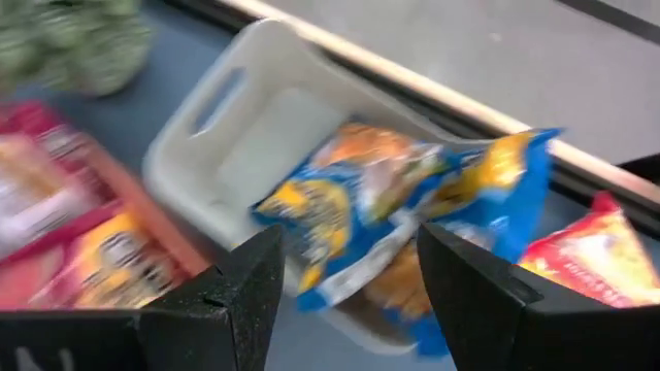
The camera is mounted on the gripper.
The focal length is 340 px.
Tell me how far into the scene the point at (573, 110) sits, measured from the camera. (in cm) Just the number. 108.1
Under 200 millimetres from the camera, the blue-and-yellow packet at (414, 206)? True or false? True
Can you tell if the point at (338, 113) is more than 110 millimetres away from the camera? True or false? True
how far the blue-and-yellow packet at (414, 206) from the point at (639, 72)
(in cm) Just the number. 140.9
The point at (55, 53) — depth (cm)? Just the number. 21.3
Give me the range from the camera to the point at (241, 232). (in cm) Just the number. 25.1
